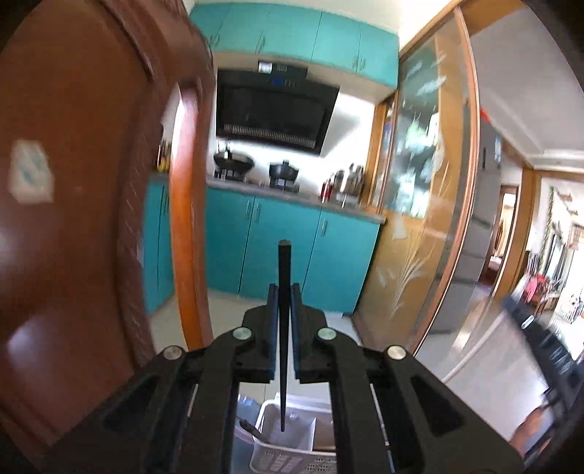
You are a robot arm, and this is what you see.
Query: For this image, determine the depth of the black range hood seen at (274, 109). Use feet. Reply in plain English.
Result: The black range hood seen at (274, 109) is at a depth of 4.9 feet.
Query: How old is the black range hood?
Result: The photo can't show its age.
Query: Which of the point at (153, 346) and the point at (296, 173) is at the greater distance from the camera? Reply in plain English.
Result: From the camera's viewpoint, the farther of the point at (153, 346) and the point at (296, 173) is the point at (296, 173).
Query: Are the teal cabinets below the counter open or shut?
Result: They are shut.
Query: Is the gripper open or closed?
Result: The gripper looks nearly closed, with its tips close together.
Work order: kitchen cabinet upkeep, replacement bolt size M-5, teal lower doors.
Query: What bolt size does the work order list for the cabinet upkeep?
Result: The work order lists bolt size M-5.
